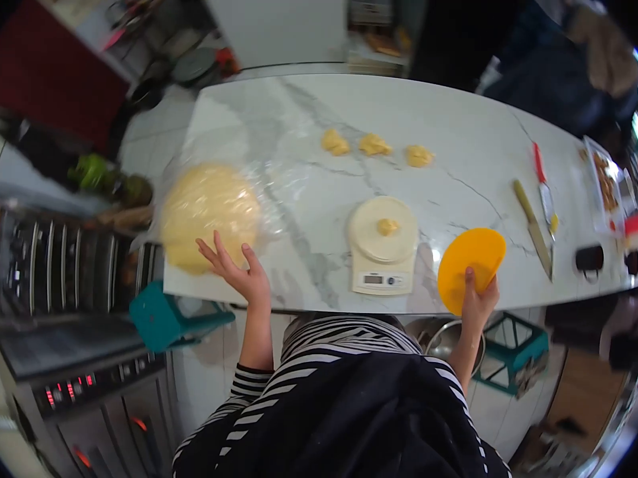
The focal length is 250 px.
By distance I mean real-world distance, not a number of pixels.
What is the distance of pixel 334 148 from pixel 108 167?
1609 millimetres

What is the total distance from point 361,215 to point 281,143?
0.246 metres

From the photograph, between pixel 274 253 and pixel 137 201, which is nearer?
pixel 274 253

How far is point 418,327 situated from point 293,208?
84.2 centimetres

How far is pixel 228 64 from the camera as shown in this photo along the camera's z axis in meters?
1.391

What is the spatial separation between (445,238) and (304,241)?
1.019 ft

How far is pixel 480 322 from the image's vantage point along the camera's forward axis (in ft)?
1.012

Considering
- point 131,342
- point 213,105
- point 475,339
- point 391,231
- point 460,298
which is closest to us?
point 475,339

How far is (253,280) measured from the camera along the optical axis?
1.253 ft

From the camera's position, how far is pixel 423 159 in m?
0.483

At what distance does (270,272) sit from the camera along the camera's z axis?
1.640 ft

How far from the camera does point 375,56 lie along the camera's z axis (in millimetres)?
1176

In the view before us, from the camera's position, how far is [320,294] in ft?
1.591

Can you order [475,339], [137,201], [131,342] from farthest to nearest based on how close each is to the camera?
[137,201] > [131,342] > [475,339]

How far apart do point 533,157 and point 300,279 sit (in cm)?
73.4

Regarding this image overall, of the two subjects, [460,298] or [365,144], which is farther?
[365,144]

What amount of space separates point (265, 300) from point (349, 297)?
175 millimetres

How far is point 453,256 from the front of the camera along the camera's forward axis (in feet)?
1.249

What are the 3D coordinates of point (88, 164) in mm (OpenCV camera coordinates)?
(-1476, -494, 997)

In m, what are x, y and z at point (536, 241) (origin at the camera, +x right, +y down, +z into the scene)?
(0.559, 0.002, 0.446)

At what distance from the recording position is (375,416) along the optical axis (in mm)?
158

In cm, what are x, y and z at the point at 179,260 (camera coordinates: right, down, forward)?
(-29.7, 4.5, 46.2)
